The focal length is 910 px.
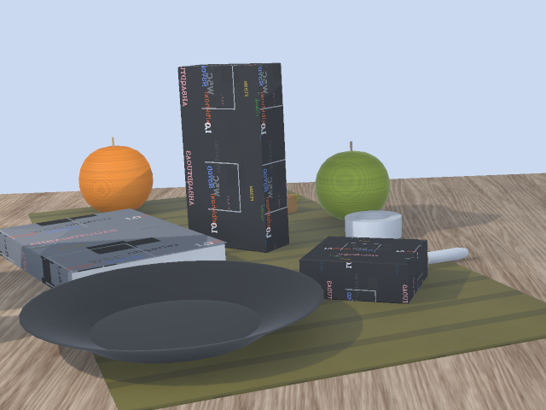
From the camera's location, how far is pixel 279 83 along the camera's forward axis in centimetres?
81.0

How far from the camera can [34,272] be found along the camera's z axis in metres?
0.768

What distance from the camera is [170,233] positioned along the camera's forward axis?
31.77 inches

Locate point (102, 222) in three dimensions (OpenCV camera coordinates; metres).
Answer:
(-0.162, 0.017, 0.868)

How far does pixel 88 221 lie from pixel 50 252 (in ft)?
0.393

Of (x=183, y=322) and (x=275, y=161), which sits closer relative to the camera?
(x=183, y=322)

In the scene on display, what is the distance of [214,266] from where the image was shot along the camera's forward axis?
699 mm

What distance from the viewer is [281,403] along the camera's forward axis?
49.1 cm

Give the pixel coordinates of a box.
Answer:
(368, 268)

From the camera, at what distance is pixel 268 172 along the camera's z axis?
80.6 cm

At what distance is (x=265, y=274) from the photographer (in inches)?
26.59

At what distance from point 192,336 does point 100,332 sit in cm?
6.5

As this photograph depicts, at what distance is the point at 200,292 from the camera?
0.677 metres

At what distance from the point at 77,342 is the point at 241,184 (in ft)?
0.917

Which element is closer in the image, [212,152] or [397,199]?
[212,152]

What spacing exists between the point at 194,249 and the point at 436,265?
0.199 metres

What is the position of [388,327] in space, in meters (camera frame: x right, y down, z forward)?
(0.076, 0.081, 0.601)

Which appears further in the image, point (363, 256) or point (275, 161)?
point (275, 161)
